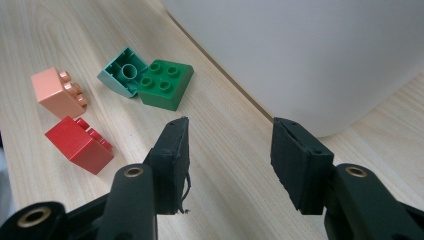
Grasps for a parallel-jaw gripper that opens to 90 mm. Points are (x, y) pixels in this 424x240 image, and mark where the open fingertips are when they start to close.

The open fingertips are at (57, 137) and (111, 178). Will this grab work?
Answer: Yes

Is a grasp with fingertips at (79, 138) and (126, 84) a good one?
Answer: No

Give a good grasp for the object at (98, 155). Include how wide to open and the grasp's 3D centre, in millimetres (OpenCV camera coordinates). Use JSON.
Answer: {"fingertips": [[64, 172], [114, 127]], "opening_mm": 46, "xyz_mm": [-91, 21, 163]}

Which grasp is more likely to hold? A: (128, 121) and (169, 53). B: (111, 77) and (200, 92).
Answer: A

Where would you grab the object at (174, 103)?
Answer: [[128, 116], [202, 57]]

